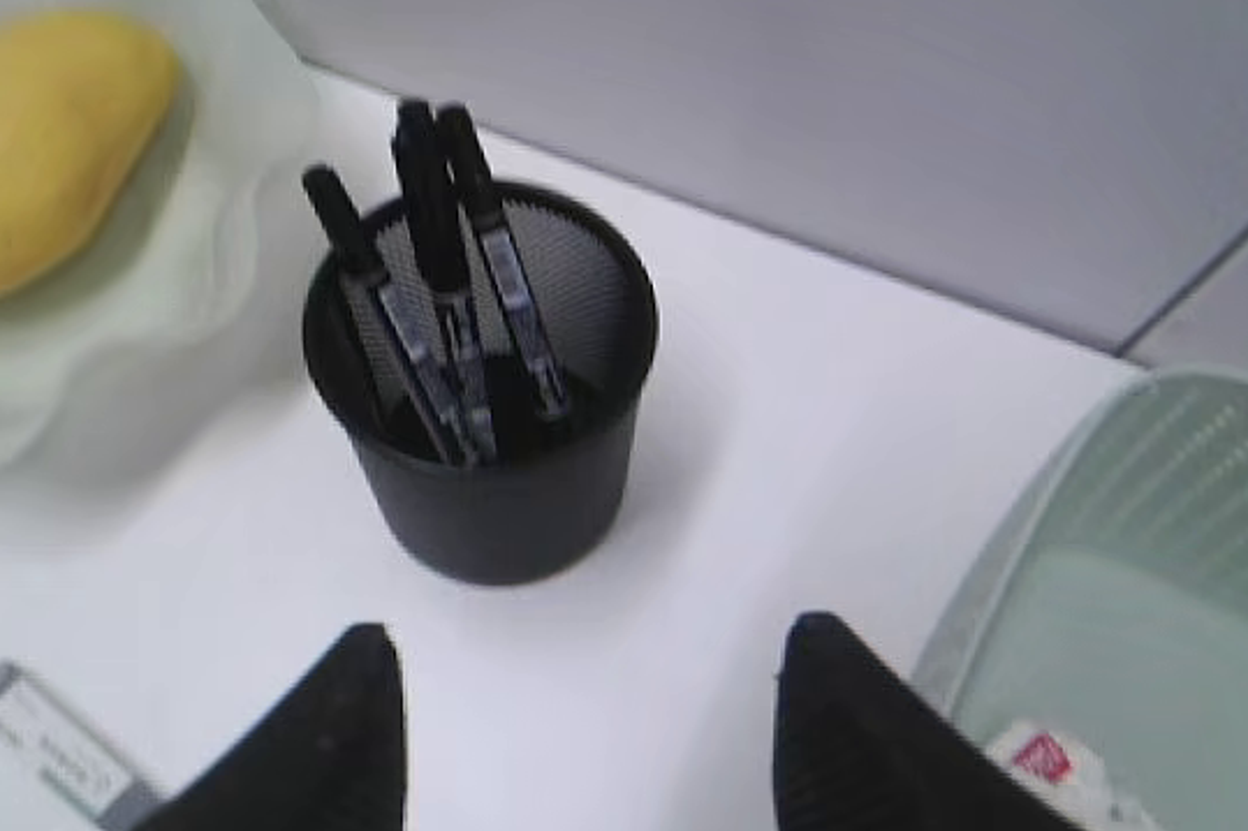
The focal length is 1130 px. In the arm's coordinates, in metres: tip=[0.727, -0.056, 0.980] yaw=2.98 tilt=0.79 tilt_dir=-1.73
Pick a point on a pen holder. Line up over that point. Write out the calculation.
Pen holder: pixel (515, 519)
Spot straight below the gripper: (589, 825)
Error right in the image ~ -0.018 m
Error up in the image ~ 0.069 m
Image right, in the arm's axes = (cos(yaw), sin(yaw)) = (cos(2.98), sin(2.98)) = (-0.987, 0.161)
Image up, in the arm's axes = (-sin(yaw), cos(yaw)) = (-0.161, -0.987)
Move = error right * image right + error up * image up = -0.018 * (-0.987, 0.161) + 0.069 * (-0.161, -0.987) = (0.007, -0.071) m
Target = tip + move = (0.727, -0.056) + (0.007, -0.071) = (0.734, -0.127) m
Distance to move = sqrt(0.007**2 + (-0.071)**2) = 0.071 m
Lined up before the move (within 0.02 m)? 0.071 >= 0.02, so no
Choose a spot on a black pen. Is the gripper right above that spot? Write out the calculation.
Black pen: pixel (360, 265)
Spot straight below the gripper: (589, 825)
Error right in the image ~ -0.052 m
Error up in the image ~ 0.118 m
Image right, in the arm's axes = (cos(yaw), sin(yaw)) = (cos(2.98), sin(2.98)) = (-0.987, 0.161)
Image up, in the arm's axes = (-sin(yaw), cos(yaw)) = (-0.161, -0.987)
Move = error right * image right + error up * image up = -0.052 * (-0.987, 0.161) + 0.118 * (-0.161, -0.987) = (0.032, -0.125) m
Target = tip + move = (0.727, -0.056) + (0.032, -0.125) = (0.759, -0.181) m
Distance to move = sqrt(0.032**2 + (-0.125)**2) = 0.129 m
Lined up (within 0.02 m)? 0.129 >= 0.02, so no
